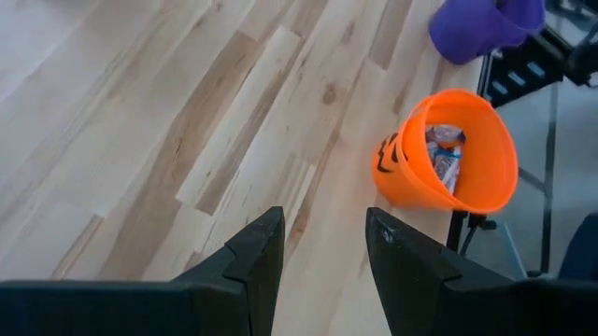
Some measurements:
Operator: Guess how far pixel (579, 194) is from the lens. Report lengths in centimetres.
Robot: ~216.1cm.
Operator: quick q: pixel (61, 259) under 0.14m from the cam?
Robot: No.
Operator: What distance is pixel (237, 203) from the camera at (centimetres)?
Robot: ~34.4cm.
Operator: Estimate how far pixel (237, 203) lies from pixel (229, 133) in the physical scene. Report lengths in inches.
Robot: ~3.3in.
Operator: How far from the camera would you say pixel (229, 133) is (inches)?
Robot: ~14.2in.
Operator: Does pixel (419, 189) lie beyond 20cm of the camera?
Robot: Yes.
